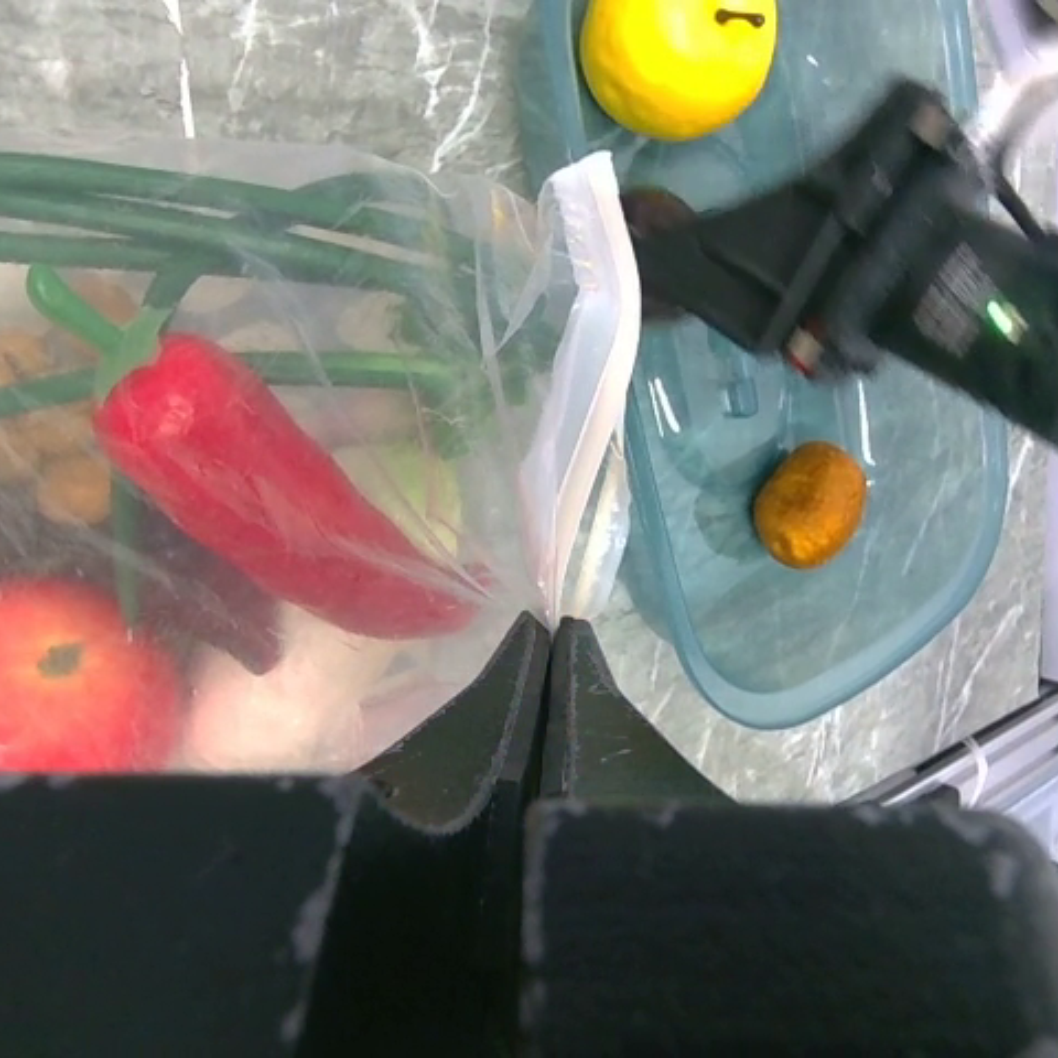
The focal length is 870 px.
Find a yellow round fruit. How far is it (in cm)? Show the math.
Location: (673, 67)
Opposite edges: (583, 70), (768, 70)
Apparent size = 768 - 583 = 185 px
Actual size ≈ 7.7 cm
Depth = focal length × actual size / apparent size = 870 × 7.7 / 185 = 36.2 cm
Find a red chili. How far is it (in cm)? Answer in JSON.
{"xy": [192, 424], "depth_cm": 29.3}
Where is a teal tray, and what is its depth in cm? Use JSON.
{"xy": [781, 644], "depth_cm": 50.2}
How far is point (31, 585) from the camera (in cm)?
26.0
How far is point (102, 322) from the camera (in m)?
0.277
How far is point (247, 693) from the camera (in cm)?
29.5
